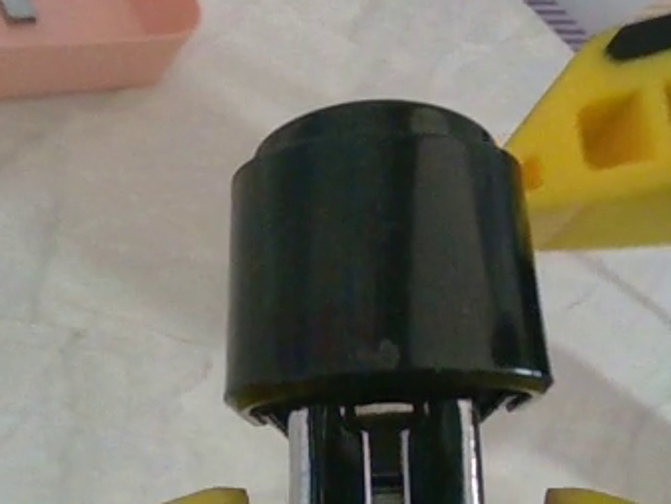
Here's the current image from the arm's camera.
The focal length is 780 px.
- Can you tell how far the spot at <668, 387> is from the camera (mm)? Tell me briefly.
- From where the picture was taken, the spot at <668, 387> is about 471 millimeters away.
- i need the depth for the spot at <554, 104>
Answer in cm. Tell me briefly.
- The distance between the lens and the spot at <554, 104> is 11.2 centimeters.
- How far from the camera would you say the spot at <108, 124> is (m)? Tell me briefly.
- The spot at <108, 124> sits 0.379 meters from the camera.
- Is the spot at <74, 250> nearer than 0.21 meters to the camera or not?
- No.
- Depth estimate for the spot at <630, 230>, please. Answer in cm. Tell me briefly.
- The z-distance from the camera to the spot at <630, 230> is 13.0 centimeters.
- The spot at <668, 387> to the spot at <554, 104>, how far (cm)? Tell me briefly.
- Taking depth into account, the spot at <668, 387> and the spot at <554, 104> are 41.3 centimeters apart.
